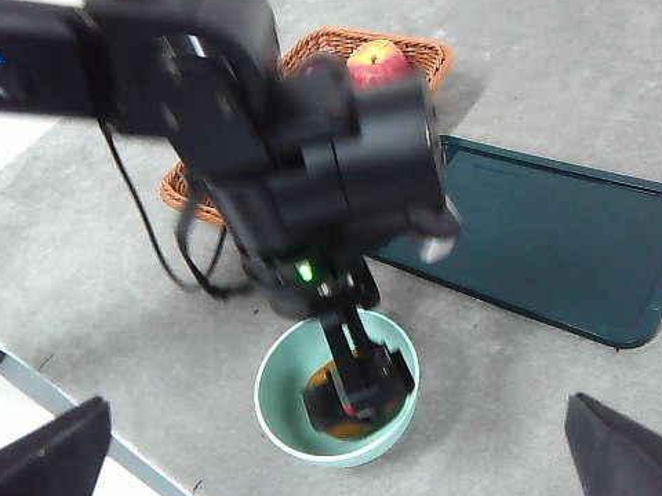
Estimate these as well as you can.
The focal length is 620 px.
What is the distance between the camera and the spot at pixel (566, 484), in meters?
=> I'd estimate 0.403 m.
What is the distance between the camera and the spot at pixel (433, 204), in meters?
=> I'd estimate 0.298 m.
What is the distance between the camera and the spot at pixel (55, 290), in meters?
=> I'd estimate 0.655 m.
What is the distance between the camera and the spot at pixel (544, 316), in meters?
=> I'd estimate 0.480 m.
What is the distance between the camera and the spot at pixel (392, 73), in meters?
=> I'd estimate 0.623 m.
What is the distance between the camera and the spot at pixel (47, 327), in meters?
=> I'd estimate 0.623 m.
